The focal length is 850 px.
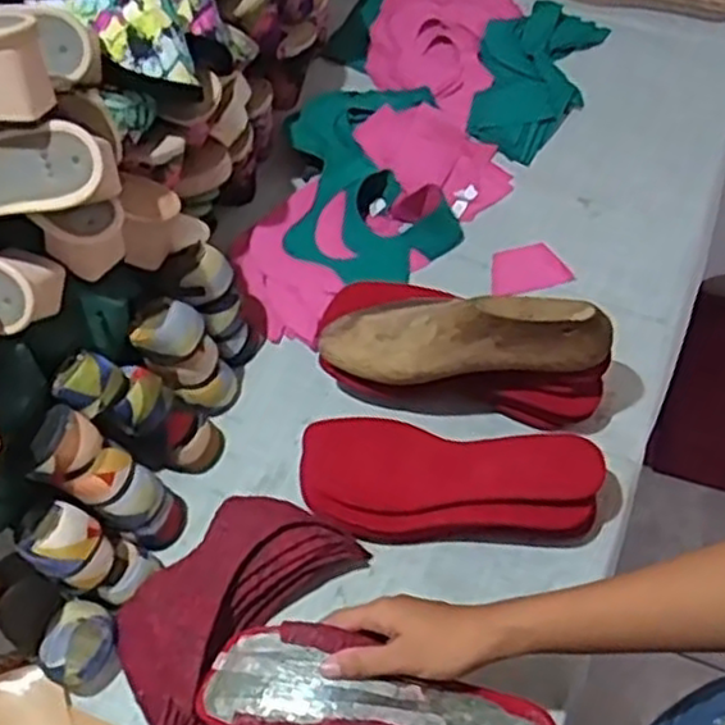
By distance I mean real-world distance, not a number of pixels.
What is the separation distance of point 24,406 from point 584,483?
44.3 cm

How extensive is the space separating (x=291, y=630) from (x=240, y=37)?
529 millimetres

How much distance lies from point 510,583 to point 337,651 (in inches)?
6.89

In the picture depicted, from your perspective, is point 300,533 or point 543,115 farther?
point 543,115

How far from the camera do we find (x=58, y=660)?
0.657 m

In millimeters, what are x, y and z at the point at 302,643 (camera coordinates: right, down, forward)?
(-40, 193, 576)

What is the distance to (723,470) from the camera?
1.424 metres

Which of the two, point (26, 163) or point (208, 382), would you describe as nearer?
point (26, 163)

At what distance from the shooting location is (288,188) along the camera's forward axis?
931 millimetres

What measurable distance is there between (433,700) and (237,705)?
0.427 ft

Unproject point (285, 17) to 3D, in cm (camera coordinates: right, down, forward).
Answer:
(-7.9, -36.0, 90.5)

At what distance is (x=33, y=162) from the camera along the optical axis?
0.612 m

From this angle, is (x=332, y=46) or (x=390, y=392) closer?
(x=390, y=392)

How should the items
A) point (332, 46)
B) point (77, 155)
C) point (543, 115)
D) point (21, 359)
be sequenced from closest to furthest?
1. point (77, 155)
2. point (21, 359)
3. point (543, 115)
4. point (332, 46)

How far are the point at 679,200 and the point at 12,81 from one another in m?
0.631

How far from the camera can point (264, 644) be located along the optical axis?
1.903 feet

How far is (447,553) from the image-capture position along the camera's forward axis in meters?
0.698

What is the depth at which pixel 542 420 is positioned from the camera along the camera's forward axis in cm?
72.5

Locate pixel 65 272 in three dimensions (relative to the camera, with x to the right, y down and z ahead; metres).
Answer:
(-0.233, -0.070, 0.689)

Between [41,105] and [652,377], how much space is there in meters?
0.532

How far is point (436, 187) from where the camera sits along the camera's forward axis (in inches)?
32.66

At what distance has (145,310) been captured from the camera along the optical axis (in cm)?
73.6

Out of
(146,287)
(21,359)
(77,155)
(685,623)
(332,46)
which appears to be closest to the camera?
(685,623)
